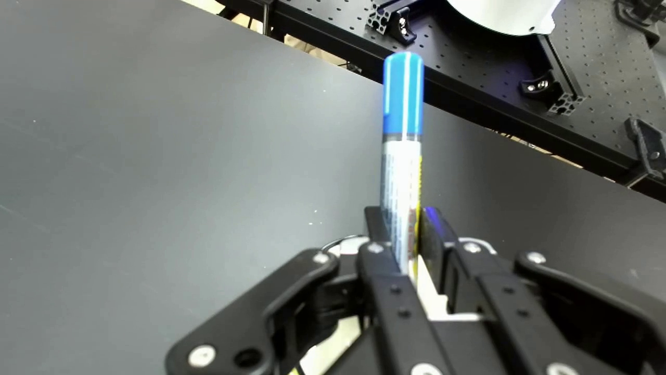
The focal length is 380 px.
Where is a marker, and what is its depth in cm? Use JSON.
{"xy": [403, 64], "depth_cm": 16.7}
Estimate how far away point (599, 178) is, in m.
0.431
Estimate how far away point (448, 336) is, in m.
0.090
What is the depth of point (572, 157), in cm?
49.5
